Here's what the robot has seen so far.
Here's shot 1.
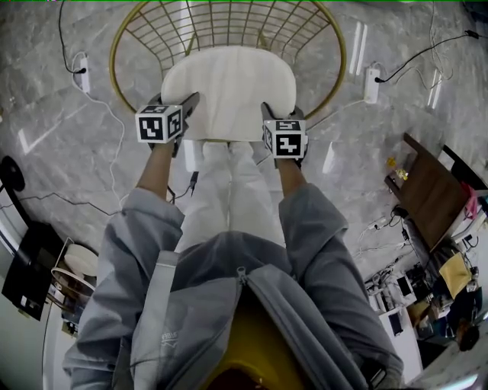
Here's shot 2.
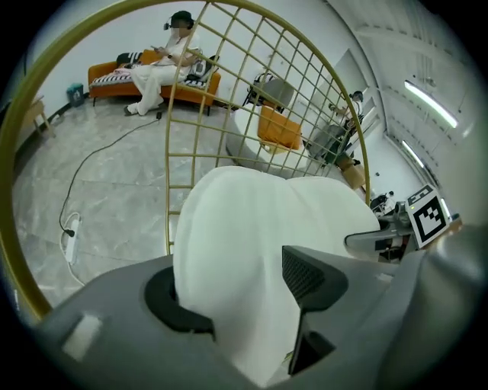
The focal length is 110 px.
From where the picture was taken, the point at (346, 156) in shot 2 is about 2.908 meters away.
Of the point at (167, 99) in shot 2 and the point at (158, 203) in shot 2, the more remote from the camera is the point at (167, 99) in shot 2.
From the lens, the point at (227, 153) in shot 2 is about 1.019 meters away.
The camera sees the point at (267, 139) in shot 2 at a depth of 1.087 meters.
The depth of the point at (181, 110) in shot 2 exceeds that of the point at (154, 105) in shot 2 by 0.250 meters.
